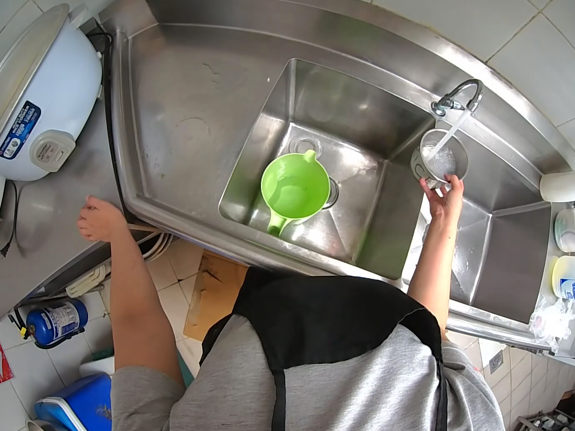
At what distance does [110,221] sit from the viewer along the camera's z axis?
1.306ft

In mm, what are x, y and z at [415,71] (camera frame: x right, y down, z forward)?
(333, -387, 538)

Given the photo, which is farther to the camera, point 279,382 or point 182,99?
point 182,99

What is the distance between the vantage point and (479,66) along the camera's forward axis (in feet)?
1.309

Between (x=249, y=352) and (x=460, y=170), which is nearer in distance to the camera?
(x=249, y=352)

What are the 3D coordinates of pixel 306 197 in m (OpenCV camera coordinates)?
(0.064, -0.060, 0.840)

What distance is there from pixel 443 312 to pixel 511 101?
548mm

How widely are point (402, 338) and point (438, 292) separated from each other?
0.682ft

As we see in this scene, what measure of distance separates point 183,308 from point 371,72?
1381 millimetres

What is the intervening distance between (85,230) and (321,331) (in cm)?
49.9

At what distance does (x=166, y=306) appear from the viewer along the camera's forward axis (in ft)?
4.150

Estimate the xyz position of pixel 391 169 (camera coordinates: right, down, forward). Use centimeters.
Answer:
(37.8, -17.2, 87.1)

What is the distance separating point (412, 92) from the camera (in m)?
0.556

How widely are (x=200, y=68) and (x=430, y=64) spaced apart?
1.915 feet

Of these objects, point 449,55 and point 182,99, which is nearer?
point 449,55

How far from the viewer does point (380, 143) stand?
86.6 cm

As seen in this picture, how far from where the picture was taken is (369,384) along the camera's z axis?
7.14 inches

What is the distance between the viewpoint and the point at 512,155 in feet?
1.733

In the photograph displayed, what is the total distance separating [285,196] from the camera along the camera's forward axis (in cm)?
83.1

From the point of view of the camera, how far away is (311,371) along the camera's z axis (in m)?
0.201

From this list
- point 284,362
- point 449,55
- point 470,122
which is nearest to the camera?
point 284,362

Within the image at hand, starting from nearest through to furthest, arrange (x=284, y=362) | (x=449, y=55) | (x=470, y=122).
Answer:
1. (x=284, y=362)
2. (x=449, y=55)
3. (x=470, y=122)

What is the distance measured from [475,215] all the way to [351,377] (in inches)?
38.46
